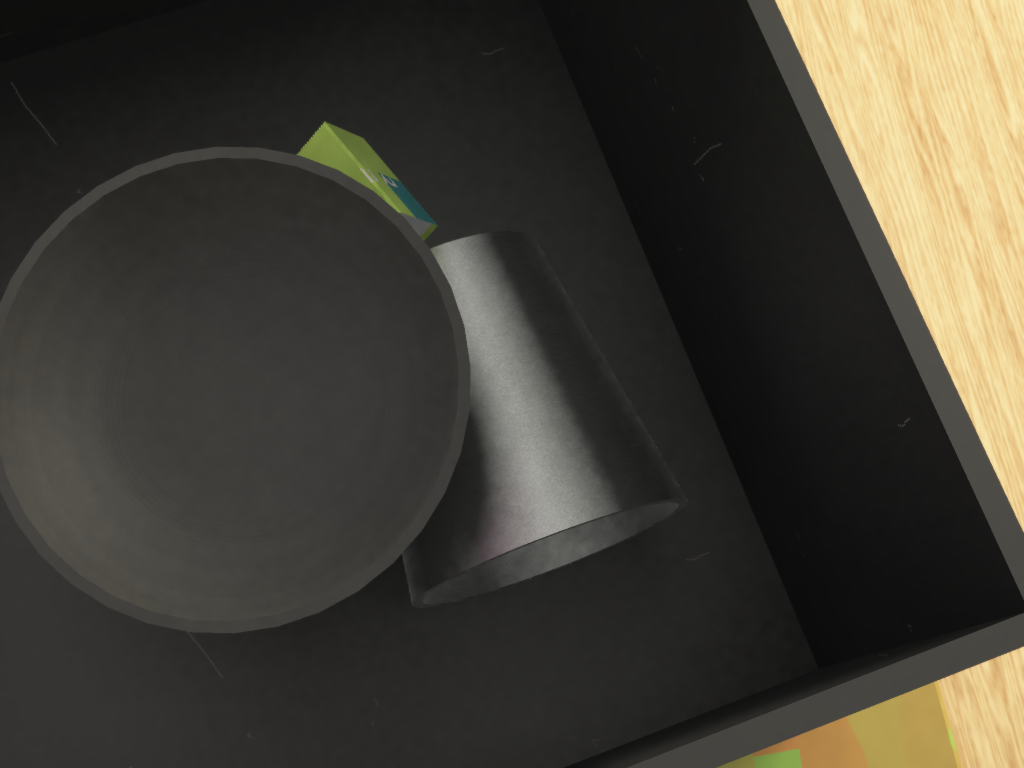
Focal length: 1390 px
How far is the bowl seen at <228, 389> from me, looking through this camera? Roughly is fine. Answer in a sentence. -> In camera coordinates, the bowl seen at <228, 389> has a depth of 15 inches.
Calculate the distance from the cup seen at <532, 435> to the bowl seen at <228, 389>. Roughly is fine. Answer in a sentence. -> The vector from the cup seen at <532, 435> to the bowl seen at <228, 389> has a length of 3 inches.
Compare the surface at <363, 134> with the cup seen at <532, 435>: which one is closer to the camera? Answer in a sentence. -> Of the surface at <363, 134> and the cup seen at <532, 435>, the camera is closer to the cup seen at <532, 435>.
Give me the range from the camera to the surface at <94, 63>. Roughly is fine. Answer in a sentence. -> From where the picture was taken, the surface at <94, 63> is about 19 inches away.
Give the depth of the surface at <863, 156> relative to the camera. Roughly is fine. Answer in a sentence. -> The range from the camera to the surface at <863, 156> is 52 inches.
Which of the two, the surface at <157, 388> or the surface at <436, 646>, is further from the camera? Answer in a sentence. -> Between the surface at <157, 388> and the surface at <436, 646>, the one lying at greater depth is the surface at <436, 646>.
does the surface at <412, 714> sit further than 10 inches away from the lens
True or false? -> True
